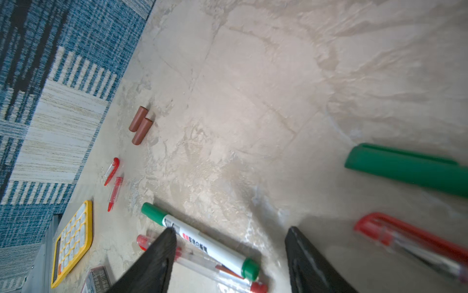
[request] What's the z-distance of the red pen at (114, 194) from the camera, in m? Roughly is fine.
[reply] 0.25m
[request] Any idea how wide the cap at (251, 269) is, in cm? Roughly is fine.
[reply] 1cm
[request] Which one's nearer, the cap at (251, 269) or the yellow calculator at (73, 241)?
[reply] The cap
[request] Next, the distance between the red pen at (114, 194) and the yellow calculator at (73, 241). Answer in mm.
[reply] 136mm
